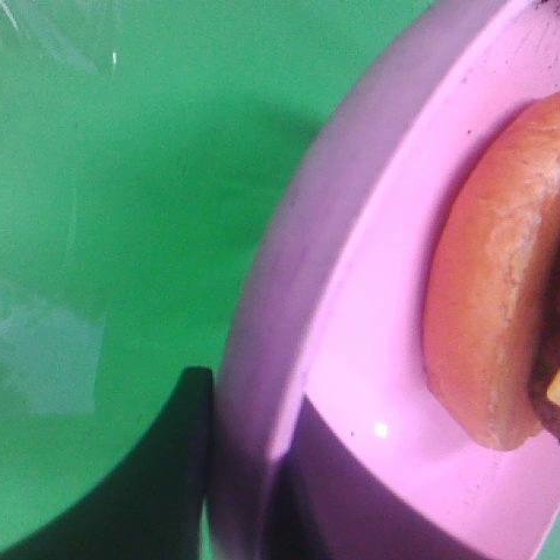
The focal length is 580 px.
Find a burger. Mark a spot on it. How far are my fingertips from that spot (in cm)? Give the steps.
Where the fingertips would meet: at (236, 410), depth ≈ 12.0 cm
Burger: at (496, 292), depth ≈ 13.9 cm
Ahead = object depth - fingertip depth = 13.9 - 12.0 = 1.9 cm
Right of the fingertips ≈ 6.2 cm
Down from the fingertips ≈ -2.3 cm
Distance = sqrt(ahead^2 + right^2 + down^2) = sqrt(1.9^2 + 6.2^2 + (-2.3)^2) = 6.9 cm
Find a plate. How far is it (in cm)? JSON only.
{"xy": [375, 350], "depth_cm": 14.5}
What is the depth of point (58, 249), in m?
0.22
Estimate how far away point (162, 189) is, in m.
0.24
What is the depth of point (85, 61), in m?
0.20
